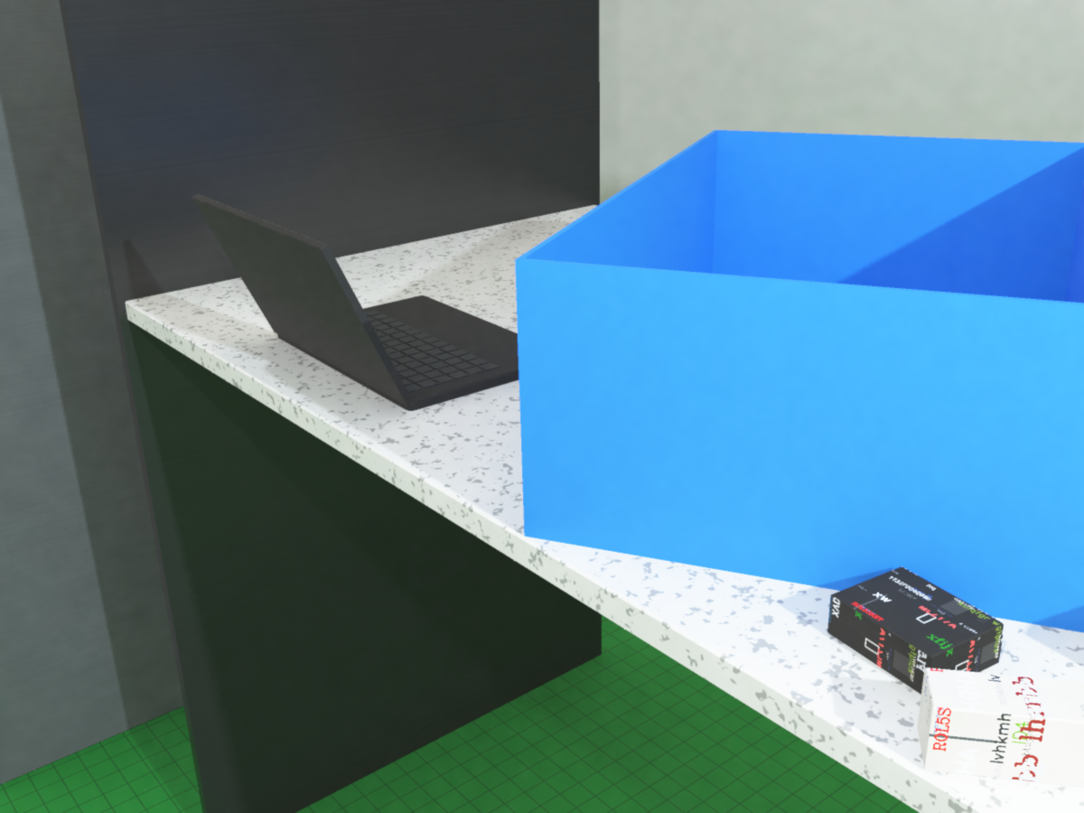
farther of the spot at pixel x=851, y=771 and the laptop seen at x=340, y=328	The spot at pixel x=851, y=771.
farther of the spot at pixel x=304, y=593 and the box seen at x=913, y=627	The spot at pixel x=304, y=593.
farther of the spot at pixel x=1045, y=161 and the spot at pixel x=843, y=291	The spot at pixel x=1045, y=161.
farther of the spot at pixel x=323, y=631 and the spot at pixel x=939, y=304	The spot at pixel x=323, y=631.
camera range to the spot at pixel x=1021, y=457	70.3 cm.
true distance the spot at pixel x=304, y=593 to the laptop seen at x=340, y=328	81.3 cm.
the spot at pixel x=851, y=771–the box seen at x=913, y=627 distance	142.6 cm.
